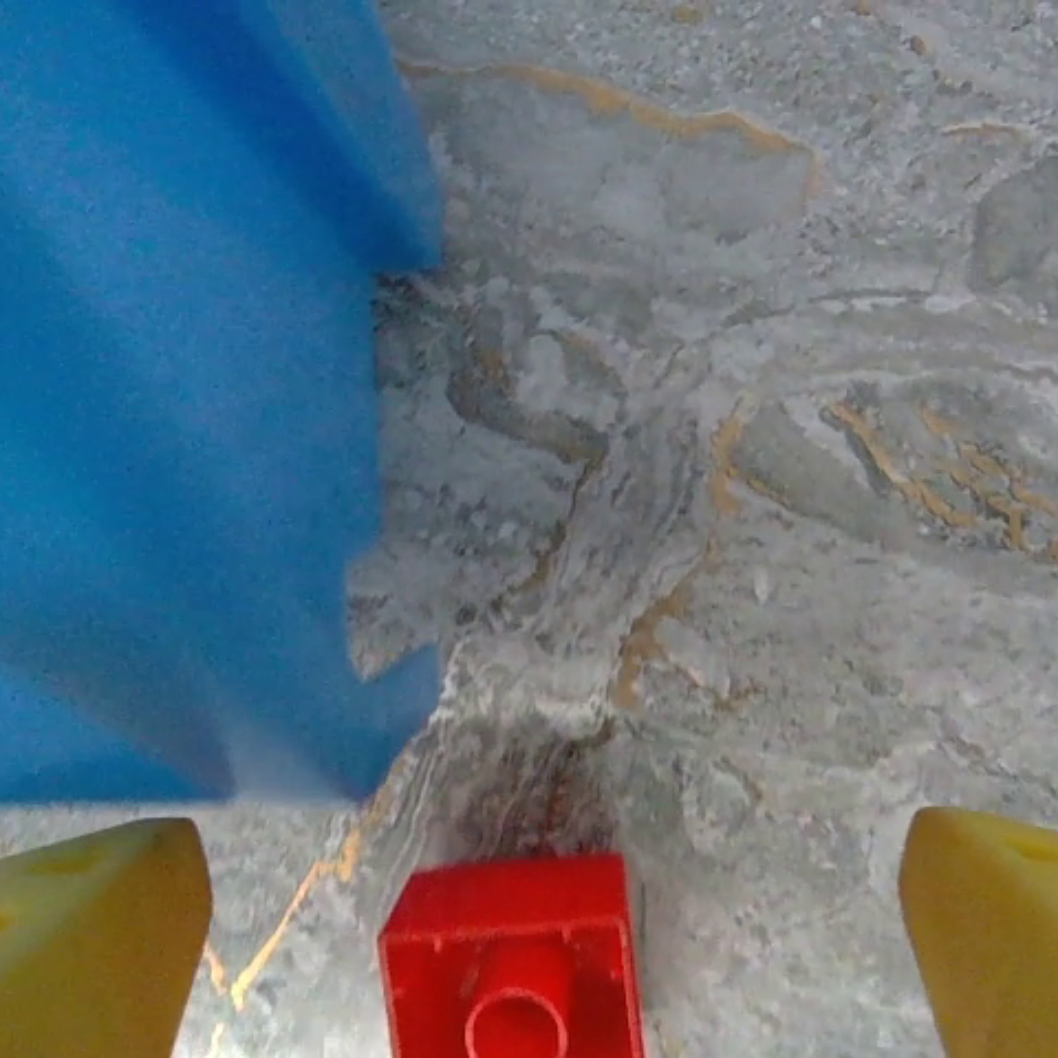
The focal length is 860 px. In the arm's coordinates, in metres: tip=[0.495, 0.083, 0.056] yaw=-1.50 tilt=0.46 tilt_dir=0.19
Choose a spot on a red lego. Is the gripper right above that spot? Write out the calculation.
Red lego: at (508, 953)
Where the gripper would land: (570, 770)
Gap right in the picture ≈ -0.007 m
Gap up in the picture ≈ -0.018 m
Picture right, in the arm's axes = (cos(yaw), sin(yaw)) = (cos(-1.50), sin(-1.50)) = (0.071, -0.997)
Picture up, in the arm's axes = (-sin(yaw), cos(yaw)) = (0.997, 0.071)
Move = gap right × picture right + gap up × picture up = -0.007 × (0.071, -0.997) + (-0.018) × (0.997, 0.071) = (-0.018, 0.006) m
Target = tip + move = (0.495, 0.083) + (-0.018, 0.006) = (0.477, 0.089) m
Length of the move = √((-0.018)² + 0.006²) = 0.019 m
Lined up (within 0.02 m)? 0.019 < 0.02, so yes
